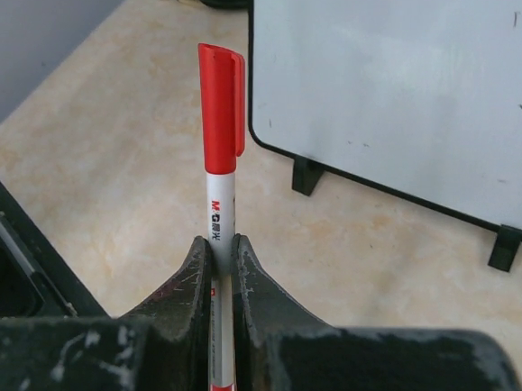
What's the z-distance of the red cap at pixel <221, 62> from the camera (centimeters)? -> roughly 11.9 cm
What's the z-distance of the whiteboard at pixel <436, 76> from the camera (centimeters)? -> roughly 24.2 cm
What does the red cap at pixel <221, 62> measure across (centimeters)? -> roughly 1.4 cm
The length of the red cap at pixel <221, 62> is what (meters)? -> roughly 0.039 m
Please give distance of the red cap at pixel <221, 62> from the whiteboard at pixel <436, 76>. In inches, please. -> roughly 7.2 in
